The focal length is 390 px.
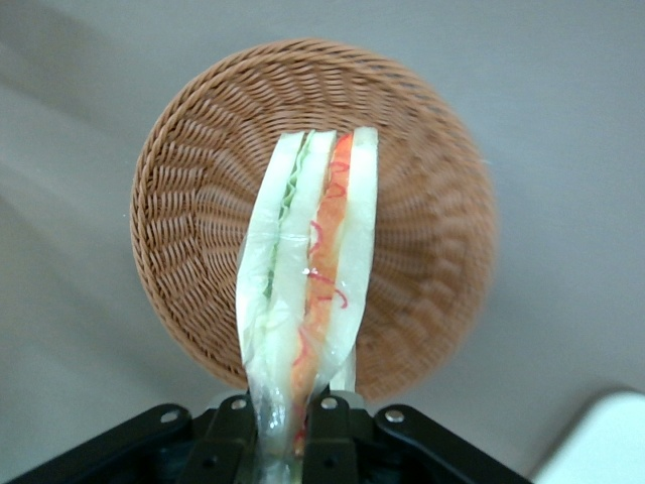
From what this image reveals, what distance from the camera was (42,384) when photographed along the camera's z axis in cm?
46.0

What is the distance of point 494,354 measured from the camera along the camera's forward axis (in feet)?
1.154

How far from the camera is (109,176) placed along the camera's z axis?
0.387 meters

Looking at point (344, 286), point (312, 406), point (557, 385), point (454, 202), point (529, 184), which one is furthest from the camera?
point (557, 385)

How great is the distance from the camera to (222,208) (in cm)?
35.8

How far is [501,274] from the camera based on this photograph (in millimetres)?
336

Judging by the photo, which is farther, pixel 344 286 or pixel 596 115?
pixel 596 115

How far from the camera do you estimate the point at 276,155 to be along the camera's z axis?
0.187 m

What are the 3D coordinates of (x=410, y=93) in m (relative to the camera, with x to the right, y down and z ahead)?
(0.058, -0.104, 0.263)

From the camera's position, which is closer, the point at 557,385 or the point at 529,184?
the point at 529,184

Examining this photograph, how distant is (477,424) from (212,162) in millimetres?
346

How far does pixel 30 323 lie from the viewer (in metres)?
0.444

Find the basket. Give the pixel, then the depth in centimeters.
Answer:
[424, 202], 32.0 centimeters

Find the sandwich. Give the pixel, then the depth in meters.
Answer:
(306, 291), 0.145 meters

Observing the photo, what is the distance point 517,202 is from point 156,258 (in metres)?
0.311

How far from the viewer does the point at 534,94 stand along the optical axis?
0.991ft

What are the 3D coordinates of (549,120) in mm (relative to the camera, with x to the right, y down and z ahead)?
(176, -99, 304)

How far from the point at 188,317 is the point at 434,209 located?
235 mm

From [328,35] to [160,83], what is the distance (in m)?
0.159
